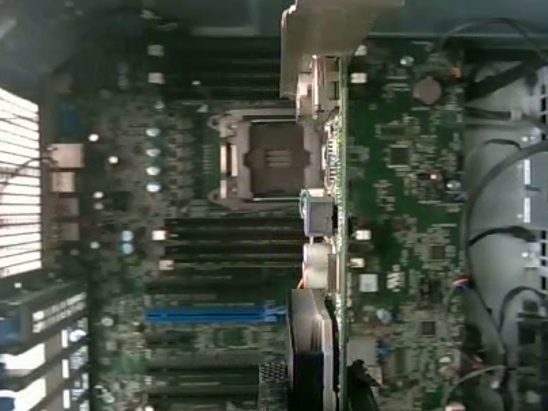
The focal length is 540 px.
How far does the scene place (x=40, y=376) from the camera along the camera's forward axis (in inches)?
12.60

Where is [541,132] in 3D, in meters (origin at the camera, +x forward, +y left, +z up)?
(0.409, -0.209, 0.057)

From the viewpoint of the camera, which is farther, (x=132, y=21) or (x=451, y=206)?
(x=451, y=206)

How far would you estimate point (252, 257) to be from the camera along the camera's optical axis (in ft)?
1.312

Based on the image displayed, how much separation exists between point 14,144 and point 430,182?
0.288 m

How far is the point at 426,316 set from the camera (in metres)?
0.403

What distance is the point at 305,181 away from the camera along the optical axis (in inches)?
15.77

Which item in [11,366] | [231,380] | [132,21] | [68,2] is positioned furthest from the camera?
[231,380]

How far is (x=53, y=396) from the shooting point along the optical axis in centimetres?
34.0

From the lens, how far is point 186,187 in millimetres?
401

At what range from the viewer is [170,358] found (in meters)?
0.403

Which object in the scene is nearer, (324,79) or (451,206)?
(324,79)

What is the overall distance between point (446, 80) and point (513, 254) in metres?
0.146

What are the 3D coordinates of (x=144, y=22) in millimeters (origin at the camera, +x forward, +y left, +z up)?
(374, 89, 126)

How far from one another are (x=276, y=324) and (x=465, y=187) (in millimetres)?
179

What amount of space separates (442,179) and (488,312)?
0.360ft

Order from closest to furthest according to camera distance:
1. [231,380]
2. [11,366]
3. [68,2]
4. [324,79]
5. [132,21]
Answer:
[324,79] < [11,366] < [68,2] < [132,21] < [231,380]

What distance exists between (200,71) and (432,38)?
177mm

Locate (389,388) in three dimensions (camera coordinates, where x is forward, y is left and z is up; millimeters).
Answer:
(401, -89, -140)

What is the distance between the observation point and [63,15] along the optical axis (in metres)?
0.339

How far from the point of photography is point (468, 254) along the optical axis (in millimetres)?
400

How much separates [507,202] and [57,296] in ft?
1.105
